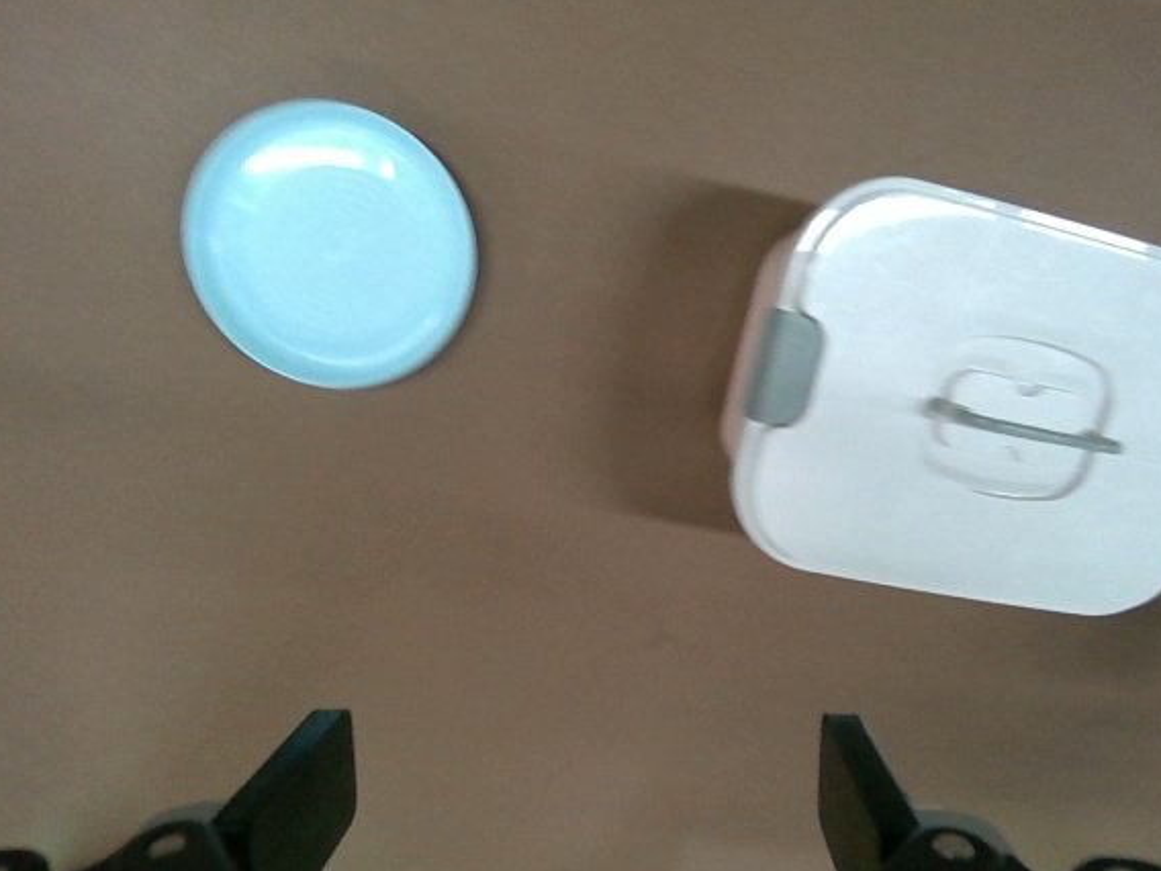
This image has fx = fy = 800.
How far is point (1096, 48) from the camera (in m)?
0.59
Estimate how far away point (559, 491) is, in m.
0.61
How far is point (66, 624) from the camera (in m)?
0.58
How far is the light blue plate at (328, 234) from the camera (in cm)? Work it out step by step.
Actual size ≈ 18.5 cm
Opposite edges: (232, 340), (424, 148)
Size in pixels = √((424 − 232)² + (340 − 148)²) = 272 px
Depth = focal length × actual size / size in pixels = 800 × 18.5 / 272 = 54.4 cm
